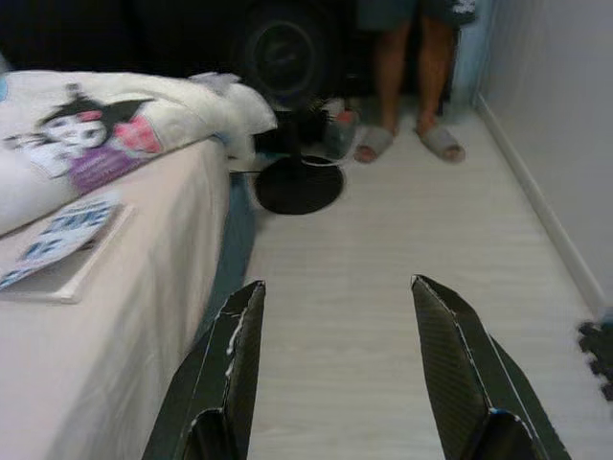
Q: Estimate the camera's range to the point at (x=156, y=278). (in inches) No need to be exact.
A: About 24 inches
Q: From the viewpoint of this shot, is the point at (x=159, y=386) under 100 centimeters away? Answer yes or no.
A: Yes
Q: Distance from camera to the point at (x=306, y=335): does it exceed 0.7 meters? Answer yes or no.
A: Yes
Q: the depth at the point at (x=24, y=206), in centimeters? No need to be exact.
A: About 67 centimeters
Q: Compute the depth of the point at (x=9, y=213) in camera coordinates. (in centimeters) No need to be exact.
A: About 65 centimeters
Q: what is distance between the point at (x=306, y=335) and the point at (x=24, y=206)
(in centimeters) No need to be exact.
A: About 65 centimeters
